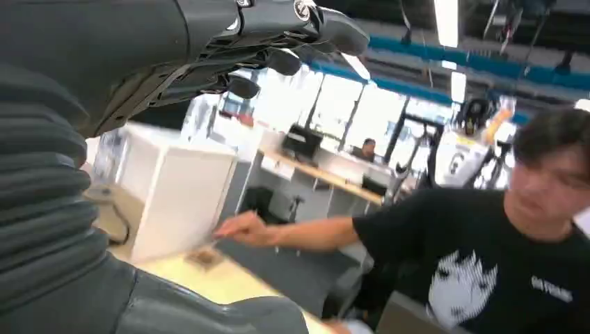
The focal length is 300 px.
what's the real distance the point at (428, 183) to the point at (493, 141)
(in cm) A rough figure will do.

Approx. 51 centimeters.

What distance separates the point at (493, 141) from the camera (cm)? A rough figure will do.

Approx. 206 centimeters.

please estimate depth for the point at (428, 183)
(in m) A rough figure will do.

Approx. 2.25 meters.

